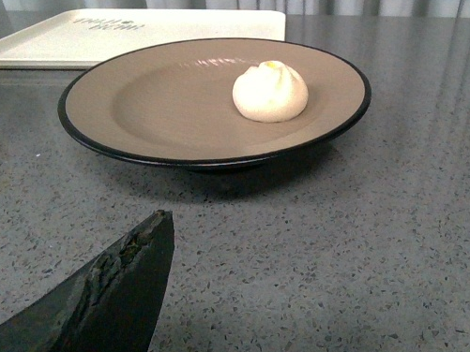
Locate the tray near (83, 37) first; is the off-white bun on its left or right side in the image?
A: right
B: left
A
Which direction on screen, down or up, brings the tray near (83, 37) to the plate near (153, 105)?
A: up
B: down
B
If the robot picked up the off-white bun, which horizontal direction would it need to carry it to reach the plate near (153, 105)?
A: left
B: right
A
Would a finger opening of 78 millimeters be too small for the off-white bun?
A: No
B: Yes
A
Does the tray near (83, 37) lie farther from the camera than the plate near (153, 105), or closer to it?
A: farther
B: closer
A
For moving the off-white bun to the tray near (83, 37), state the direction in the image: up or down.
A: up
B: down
A
